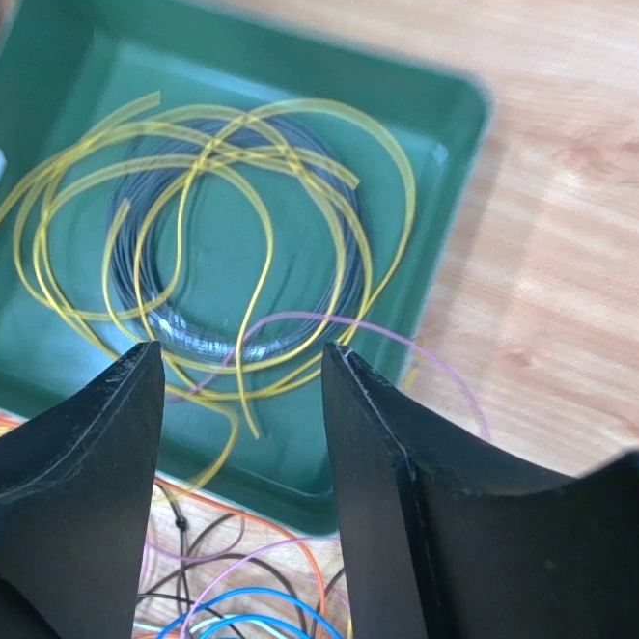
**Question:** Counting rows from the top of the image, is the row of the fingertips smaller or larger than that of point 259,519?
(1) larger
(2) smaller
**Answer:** 2

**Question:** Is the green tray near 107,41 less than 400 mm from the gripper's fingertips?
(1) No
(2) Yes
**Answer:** 2

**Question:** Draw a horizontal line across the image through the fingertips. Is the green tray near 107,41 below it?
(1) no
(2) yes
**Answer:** 1

